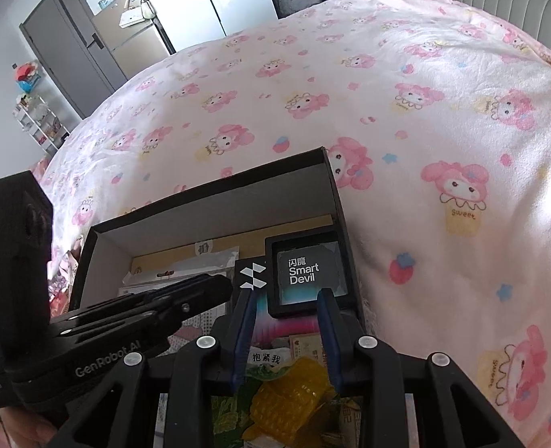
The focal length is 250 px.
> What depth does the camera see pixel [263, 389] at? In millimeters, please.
Approximately 126 mm
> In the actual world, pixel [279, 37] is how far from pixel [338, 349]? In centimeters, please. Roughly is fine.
Approximately 87 cm
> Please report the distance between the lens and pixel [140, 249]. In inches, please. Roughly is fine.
Approximately 12 in
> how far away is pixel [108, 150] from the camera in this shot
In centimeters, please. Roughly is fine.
Approximately 54 cm
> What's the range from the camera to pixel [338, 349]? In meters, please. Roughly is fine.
Approximately 0.07 m
